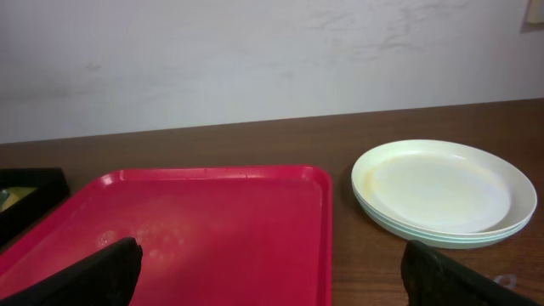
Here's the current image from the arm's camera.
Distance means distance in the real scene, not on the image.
The estimated distance from the point at (466, 33) to the point at (121, 227) is 65.6 cm.
Along the camera's viewing axis, the point at (33, 104) is 72.0 cm out.
From the viewpoint, the point at (194, 75) is farther than the point at (283, 224) by approximately 27.1 cm.
The distance from the camera to the point at (121, 227) is 38.4 cm.
